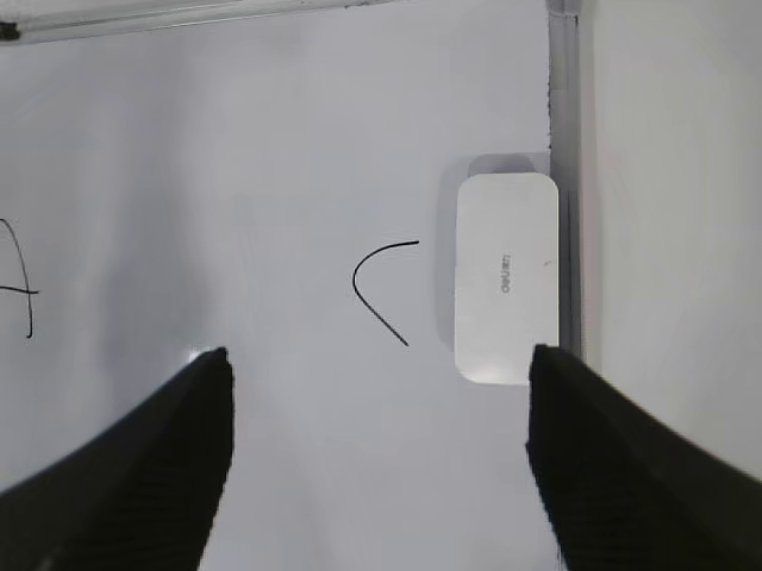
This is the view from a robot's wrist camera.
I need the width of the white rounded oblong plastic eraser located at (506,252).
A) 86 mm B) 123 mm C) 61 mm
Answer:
C
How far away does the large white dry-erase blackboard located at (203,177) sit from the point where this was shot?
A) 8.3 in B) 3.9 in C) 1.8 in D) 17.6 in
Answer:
D
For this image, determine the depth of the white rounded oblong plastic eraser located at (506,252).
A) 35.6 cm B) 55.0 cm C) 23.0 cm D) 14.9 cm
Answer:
A
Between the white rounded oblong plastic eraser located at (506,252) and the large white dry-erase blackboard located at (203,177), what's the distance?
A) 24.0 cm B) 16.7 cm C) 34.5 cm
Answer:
A
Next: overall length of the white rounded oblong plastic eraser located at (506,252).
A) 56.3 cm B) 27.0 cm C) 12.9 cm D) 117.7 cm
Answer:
C
